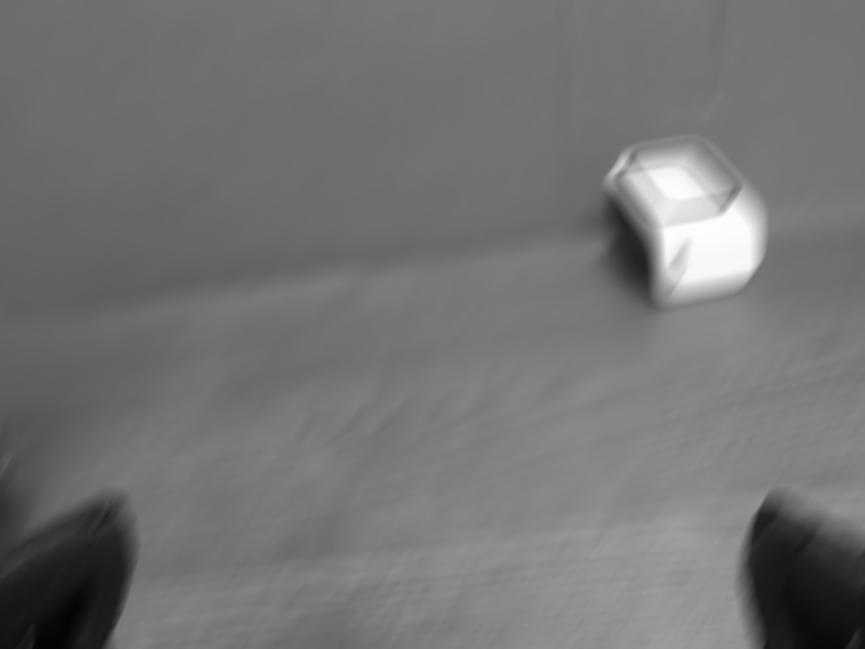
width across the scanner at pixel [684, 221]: 11.3 centimetres
